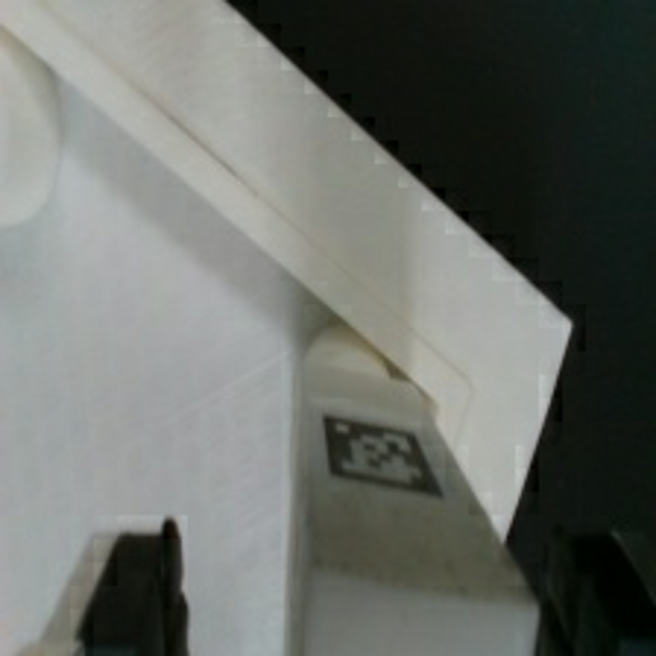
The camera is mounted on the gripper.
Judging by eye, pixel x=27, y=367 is 14.8 centimeters from the camera.
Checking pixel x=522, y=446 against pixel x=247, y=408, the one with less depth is pixel x=522, y=446.
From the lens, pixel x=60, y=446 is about 15.1 centimeters away.
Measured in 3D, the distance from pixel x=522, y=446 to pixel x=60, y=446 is 14.3 centimeters.
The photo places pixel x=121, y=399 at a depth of 15.0 centimeters.
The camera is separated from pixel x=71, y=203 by 14.3 centimeters.
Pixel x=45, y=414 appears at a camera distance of 15.0 centimeters.
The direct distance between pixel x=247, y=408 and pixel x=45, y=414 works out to 6.5 centimeters.
